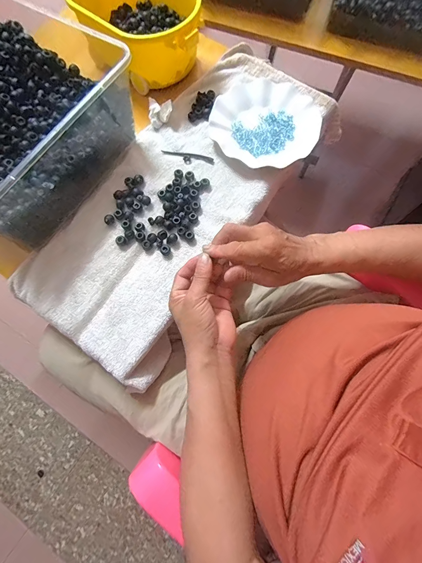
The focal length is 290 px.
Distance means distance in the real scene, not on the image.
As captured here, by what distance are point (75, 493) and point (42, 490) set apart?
97mm

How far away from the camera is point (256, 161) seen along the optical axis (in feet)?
1.558

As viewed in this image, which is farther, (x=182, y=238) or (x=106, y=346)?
(x=182, y=238)

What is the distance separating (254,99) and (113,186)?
29.8 centimetres

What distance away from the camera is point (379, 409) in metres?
0.248

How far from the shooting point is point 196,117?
0.512m

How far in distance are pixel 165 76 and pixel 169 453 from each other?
0.608 m

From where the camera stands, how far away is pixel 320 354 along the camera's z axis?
1.015ft

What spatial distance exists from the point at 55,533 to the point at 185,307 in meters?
0.821

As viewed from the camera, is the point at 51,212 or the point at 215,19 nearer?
the point at 51,212

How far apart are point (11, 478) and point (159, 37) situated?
1.082 m

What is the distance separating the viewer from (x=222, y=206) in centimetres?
46.5

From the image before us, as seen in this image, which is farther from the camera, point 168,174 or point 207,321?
point 168,174

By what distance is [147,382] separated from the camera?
0.407 meters

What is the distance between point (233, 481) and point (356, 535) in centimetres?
13.0

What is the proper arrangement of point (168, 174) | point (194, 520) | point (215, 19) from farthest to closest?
point (215, 19) → point (168, 174) → point (194, 520)

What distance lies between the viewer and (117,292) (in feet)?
1.386

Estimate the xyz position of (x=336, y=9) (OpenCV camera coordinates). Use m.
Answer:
(0.248, -0.537, 0.565)

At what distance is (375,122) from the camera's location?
4.466ft

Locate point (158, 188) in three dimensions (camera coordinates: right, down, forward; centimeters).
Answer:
(-8.8, -15.3, 47.4)

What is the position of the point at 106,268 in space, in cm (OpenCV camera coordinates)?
(-15.8, -2.0, 43.4)

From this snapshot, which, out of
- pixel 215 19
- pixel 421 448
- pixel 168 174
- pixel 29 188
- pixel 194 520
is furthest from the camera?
pixel 215 19

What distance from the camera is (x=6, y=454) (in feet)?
2.627
